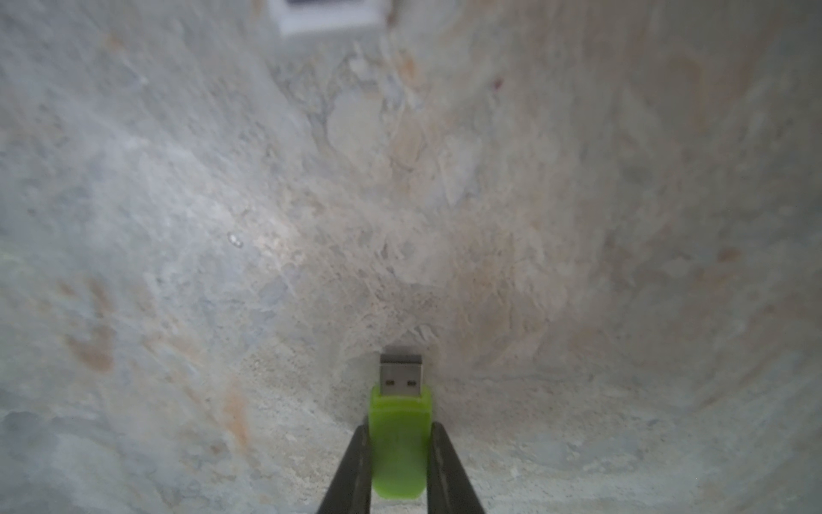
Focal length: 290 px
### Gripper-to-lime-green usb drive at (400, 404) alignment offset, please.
Move the gripper 0.0 centimeters to the left and 1.9 centimeters up.

